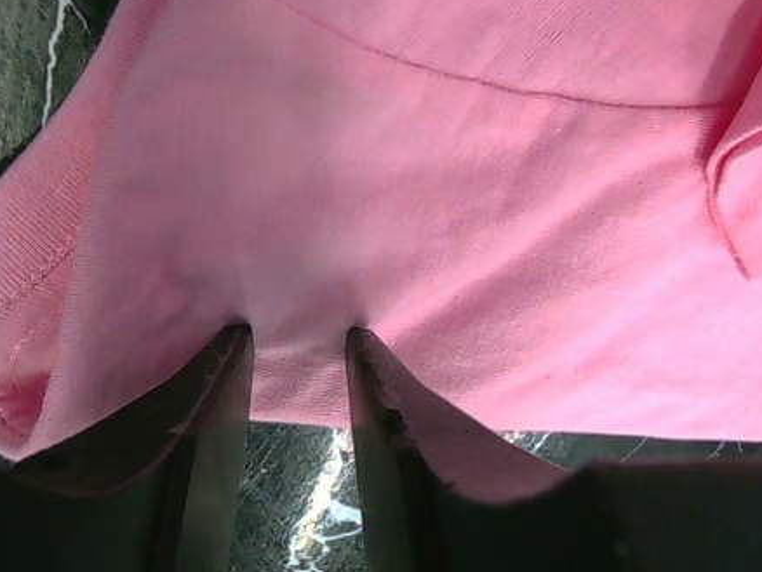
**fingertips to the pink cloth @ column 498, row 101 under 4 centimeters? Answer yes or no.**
no

